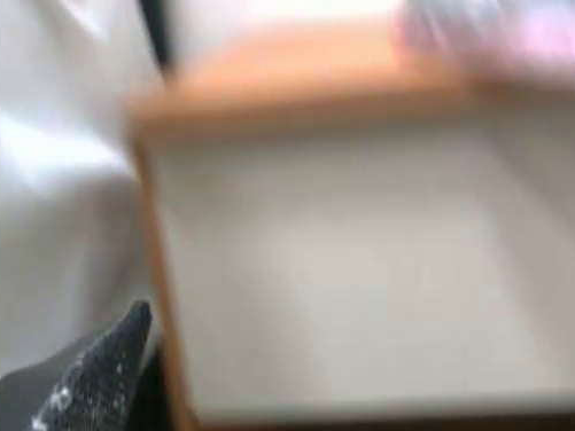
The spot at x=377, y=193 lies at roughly 0.327 m from the camera.
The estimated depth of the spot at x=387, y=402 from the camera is 0.360 m.
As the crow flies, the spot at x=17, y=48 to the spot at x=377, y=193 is 0.238 m.
